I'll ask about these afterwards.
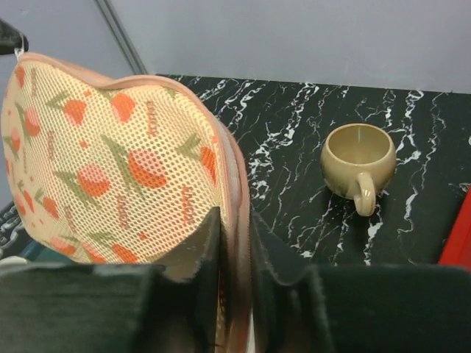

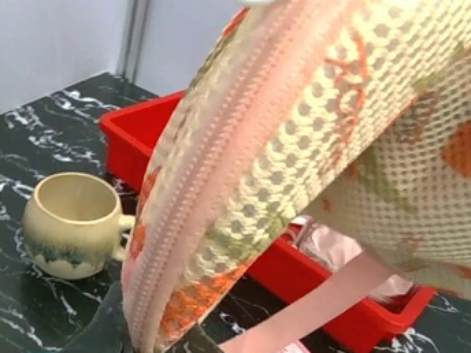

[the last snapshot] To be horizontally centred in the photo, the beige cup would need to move right.
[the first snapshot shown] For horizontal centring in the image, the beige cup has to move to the left.
